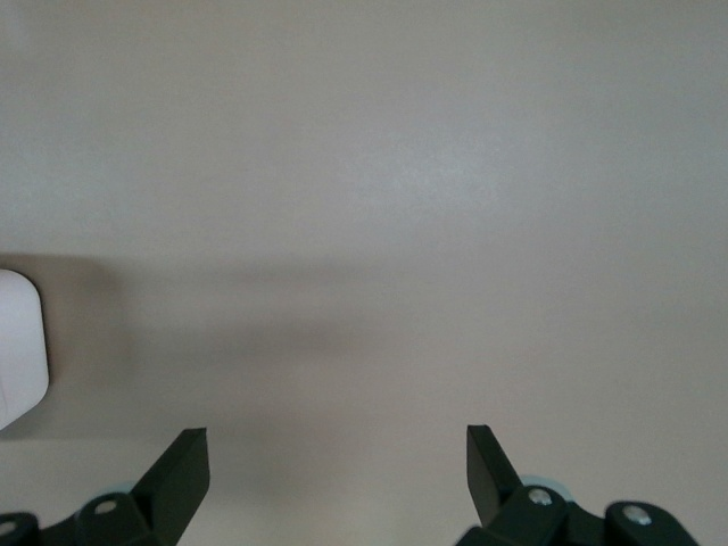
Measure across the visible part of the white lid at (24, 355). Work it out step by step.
Physical size ≈ 17.2 cm
Opposite edges: (24, 278), (24, 412)
Size in the image = 412 − 278 = 134 px
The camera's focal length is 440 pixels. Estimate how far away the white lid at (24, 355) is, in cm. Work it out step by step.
Distance = focal length × physical size / size in the image = 440 × 17.2 / 134 = 56.5 cm
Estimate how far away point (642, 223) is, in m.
0.582
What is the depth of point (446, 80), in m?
0.556
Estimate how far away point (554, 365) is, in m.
0.611
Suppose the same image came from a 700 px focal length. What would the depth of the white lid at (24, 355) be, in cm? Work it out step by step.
Distance = focal length × physical size / size in the image = 700 × 17.2 / 134 = 89.9 cm
